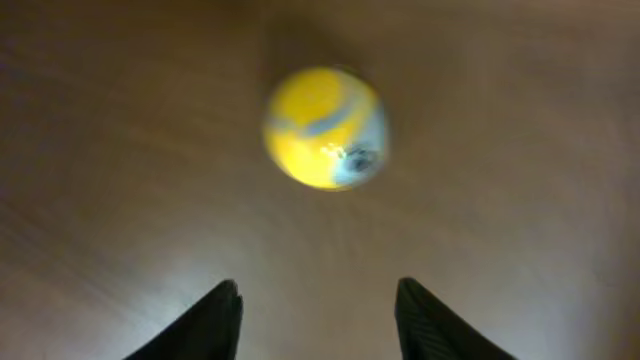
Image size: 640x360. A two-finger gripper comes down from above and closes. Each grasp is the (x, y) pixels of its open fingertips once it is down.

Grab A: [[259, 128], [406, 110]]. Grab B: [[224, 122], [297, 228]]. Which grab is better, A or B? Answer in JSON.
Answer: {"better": "A", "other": "misses"}

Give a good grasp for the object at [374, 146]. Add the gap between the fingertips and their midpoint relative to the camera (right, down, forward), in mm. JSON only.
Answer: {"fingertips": [[315, 200], [346, 54]], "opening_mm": 84, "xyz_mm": [5, -29, 184]}

